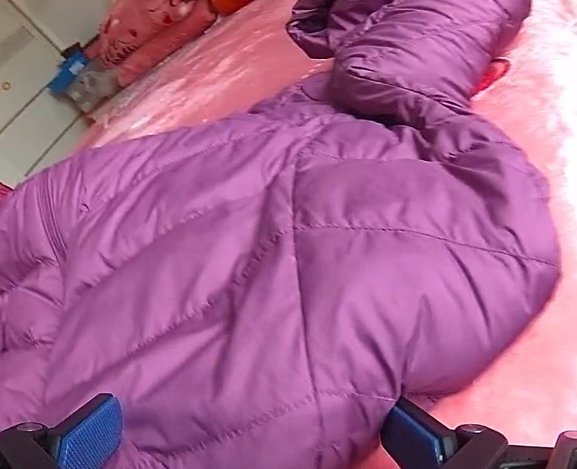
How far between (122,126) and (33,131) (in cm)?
176.3

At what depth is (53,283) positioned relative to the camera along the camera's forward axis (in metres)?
0.253

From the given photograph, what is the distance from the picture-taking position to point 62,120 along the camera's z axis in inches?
100.02

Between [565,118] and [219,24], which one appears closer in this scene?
[565,118]

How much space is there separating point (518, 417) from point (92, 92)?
2557 millimetres

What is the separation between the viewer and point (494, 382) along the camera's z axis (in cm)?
15.7

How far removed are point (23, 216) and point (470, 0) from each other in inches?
12.51

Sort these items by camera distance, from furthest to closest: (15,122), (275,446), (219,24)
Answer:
(15,122), (219,24), (275,446)

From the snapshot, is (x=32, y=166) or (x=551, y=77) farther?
(x=32, y=166)

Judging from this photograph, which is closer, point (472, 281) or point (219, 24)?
point (472, 281)

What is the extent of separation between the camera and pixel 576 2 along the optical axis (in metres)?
0.375

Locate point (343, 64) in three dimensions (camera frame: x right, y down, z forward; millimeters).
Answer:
(33, -100, 267)

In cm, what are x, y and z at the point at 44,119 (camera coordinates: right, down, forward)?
(-138.1, -69.7, 244.8)

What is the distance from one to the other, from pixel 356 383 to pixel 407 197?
0.235 feet

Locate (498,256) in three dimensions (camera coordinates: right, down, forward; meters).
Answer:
(0.073, 0.006, 0.156)

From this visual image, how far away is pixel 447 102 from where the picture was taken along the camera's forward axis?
0.229 metres

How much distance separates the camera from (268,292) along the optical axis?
165 mm

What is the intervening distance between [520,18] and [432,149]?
169mm

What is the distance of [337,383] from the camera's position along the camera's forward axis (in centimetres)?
14.2

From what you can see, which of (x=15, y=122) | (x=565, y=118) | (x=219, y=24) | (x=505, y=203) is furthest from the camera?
(x=15, y=122)

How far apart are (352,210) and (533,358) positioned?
3.47 inches

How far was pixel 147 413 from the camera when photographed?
6.16 inches

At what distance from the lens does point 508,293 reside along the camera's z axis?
0.151m
